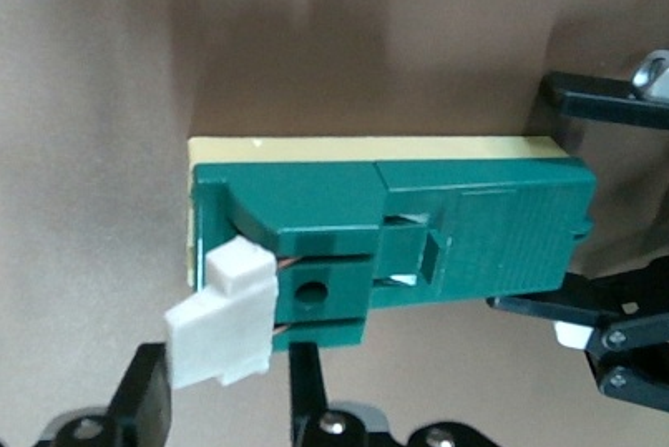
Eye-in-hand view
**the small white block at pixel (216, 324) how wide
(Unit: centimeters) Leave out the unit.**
2.6

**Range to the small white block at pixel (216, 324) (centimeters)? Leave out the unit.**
14.6

